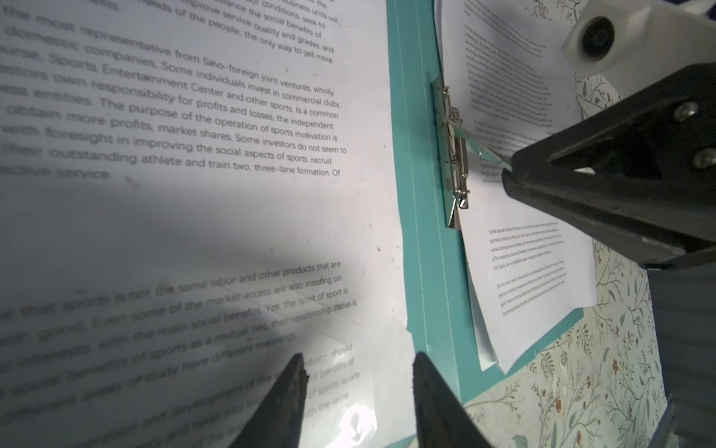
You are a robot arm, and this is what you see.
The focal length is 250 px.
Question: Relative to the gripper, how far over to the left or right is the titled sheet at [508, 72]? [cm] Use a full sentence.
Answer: The arm's lateral step to align the jaws with the titled sheet at [508, 72] is 14.5 centimeters to the right.

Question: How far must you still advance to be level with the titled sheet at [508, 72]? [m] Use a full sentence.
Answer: The approach depth from the fingertips to the titled sheet at [508, 72] is about 0.208 meters.

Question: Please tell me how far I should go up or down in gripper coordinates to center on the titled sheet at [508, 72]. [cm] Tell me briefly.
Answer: Go 10.2 centimeters up.

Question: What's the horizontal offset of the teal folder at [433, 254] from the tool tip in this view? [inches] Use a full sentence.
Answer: The arm's lateral step to align the jaws with the teal folder at [433, 254] is 1.9 inches to the right.

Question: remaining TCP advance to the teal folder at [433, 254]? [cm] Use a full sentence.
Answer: The along-axis distance from the fingertips to the teal folder at [433, 254] works out to 7.2 centimeters.

